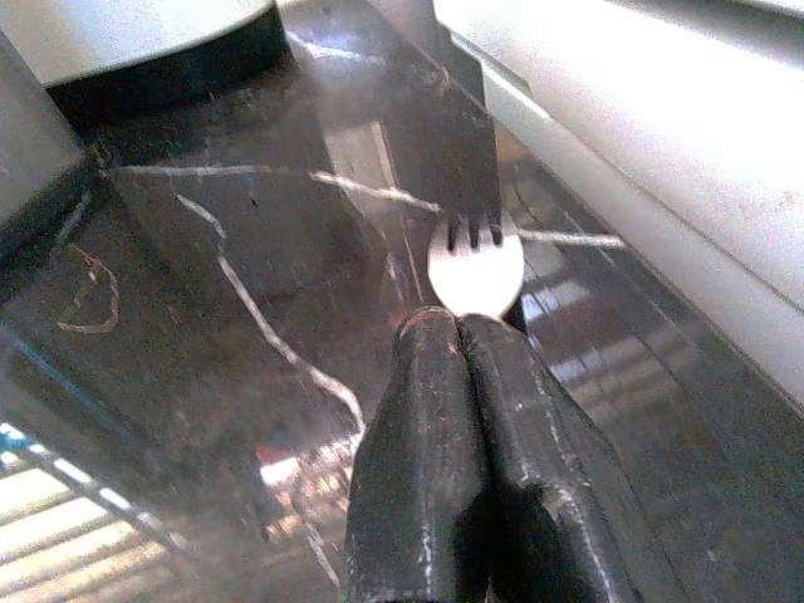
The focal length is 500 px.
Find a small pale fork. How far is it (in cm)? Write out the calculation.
Pixel: (474, 266)
Endpoints: (427, 265), (524, 265)
Size in the image = 524 - 427 = 97 px
Real size: about 2.8 cm
Depth = focal length * real size / size in the image = 500 * 2.8 / 97 = 14.4 cm
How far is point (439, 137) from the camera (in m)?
0.214
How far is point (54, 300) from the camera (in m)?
0.187
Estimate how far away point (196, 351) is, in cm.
15.0
